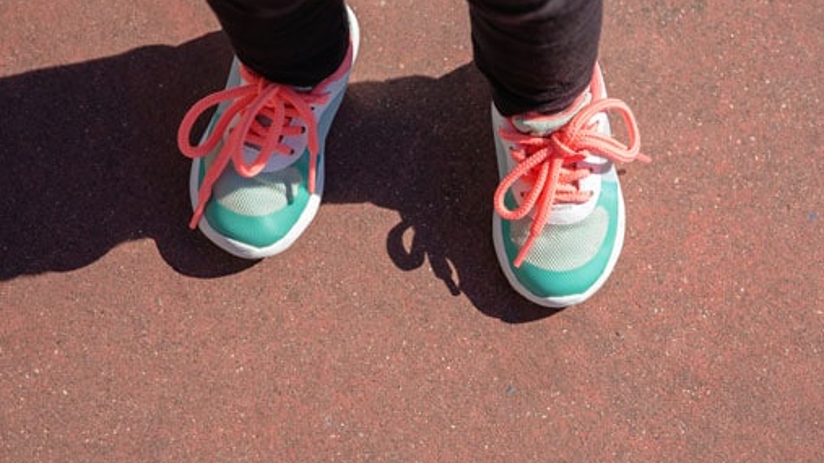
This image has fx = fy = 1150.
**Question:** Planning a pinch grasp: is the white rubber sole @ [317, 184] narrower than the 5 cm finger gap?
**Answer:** no

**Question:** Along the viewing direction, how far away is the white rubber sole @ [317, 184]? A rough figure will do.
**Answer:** 66 cm

